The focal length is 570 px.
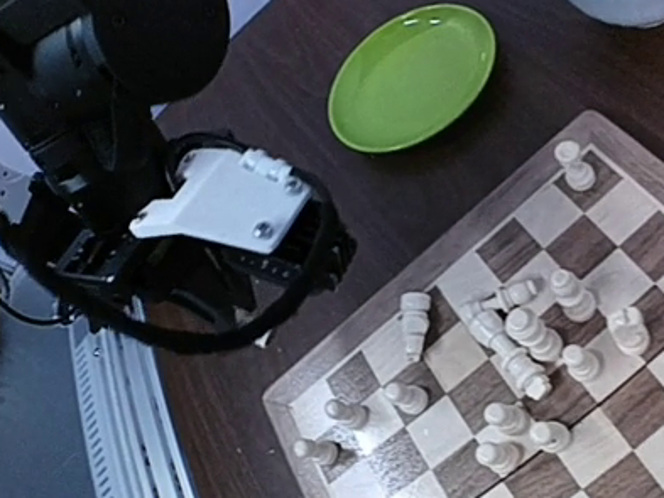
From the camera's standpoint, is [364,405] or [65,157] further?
[364,405]

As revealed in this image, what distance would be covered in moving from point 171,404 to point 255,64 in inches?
14.76

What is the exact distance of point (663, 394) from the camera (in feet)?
0.757

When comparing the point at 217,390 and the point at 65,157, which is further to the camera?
the point at 217,390

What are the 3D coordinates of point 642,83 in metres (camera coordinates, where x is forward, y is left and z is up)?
(0.329, -0.202, 0.112)

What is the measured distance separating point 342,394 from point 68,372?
0.407m

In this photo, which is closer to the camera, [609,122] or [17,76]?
[17,76]

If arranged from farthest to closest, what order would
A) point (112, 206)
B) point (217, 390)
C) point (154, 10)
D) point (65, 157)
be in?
point (217, 390) → point (112, 206) → point (65, 157) → point (154, 10)

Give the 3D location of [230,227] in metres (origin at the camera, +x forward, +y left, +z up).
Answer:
(0.234, 0.042, 0.009)

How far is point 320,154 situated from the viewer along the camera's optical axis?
0.488 m

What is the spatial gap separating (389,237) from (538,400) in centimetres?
17.6

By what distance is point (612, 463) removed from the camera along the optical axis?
23.3cm

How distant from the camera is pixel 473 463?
27.5cm

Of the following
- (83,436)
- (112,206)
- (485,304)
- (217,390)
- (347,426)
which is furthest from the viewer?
(83,436)

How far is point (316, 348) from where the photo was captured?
14.59 inches

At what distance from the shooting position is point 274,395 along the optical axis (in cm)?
37.5

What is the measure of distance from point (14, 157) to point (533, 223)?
0.725 meters

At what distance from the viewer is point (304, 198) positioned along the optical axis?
23.4 centimetres

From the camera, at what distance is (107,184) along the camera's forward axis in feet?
0.796

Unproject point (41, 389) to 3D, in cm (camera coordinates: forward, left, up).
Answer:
(63.2, 36.1, -16.6)

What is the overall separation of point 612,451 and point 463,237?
15.5 cm

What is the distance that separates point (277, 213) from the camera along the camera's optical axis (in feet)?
0.763

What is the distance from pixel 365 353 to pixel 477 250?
0.302 ft
